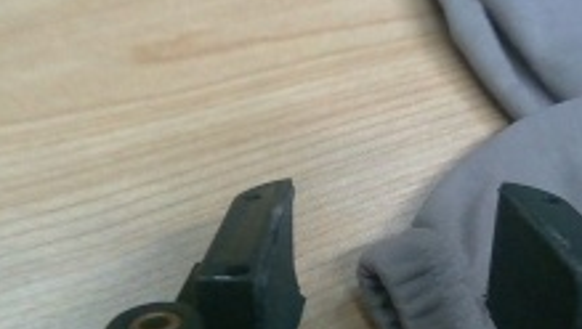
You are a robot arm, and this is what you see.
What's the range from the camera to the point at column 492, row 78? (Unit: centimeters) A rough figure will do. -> The depth is 16 cm.
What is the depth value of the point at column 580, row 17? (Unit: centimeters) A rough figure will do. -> It's roughly 17 cm from the lens.
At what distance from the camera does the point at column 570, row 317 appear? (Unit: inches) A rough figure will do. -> It's roughly 3 in from the lens.
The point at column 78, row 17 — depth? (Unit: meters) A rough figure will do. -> Looks like 0.16 m.
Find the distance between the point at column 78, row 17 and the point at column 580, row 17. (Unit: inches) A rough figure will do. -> Around 6 in, point to point.
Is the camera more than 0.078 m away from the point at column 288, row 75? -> Yes.
